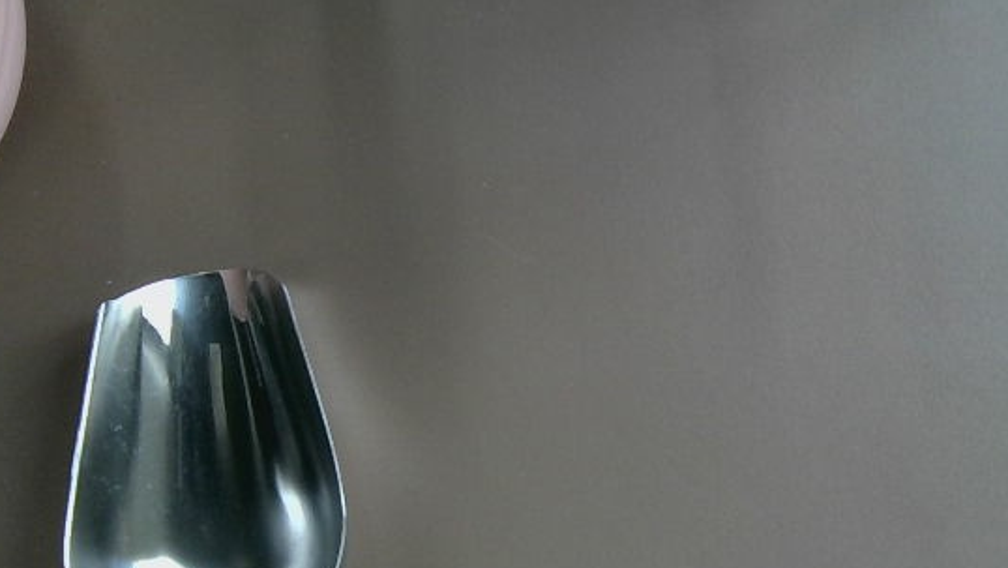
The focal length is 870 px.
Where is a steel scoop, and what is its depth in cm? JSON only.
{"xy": [205, 486], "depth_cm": 31.4}
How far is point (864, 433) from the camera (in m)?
0.340
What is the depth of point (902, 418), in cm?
34.0
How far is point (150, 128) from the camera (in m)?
0.336
